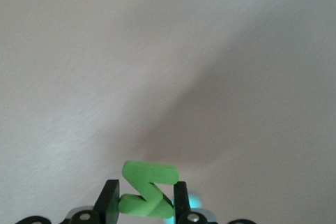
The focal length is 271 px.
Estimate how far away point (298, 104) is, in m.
0.190
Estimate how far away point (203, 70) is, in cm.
18.7
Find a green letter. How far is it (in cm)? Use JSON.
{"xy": [148, 190], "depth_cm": 15.0}
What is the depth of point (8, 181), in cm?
19.3
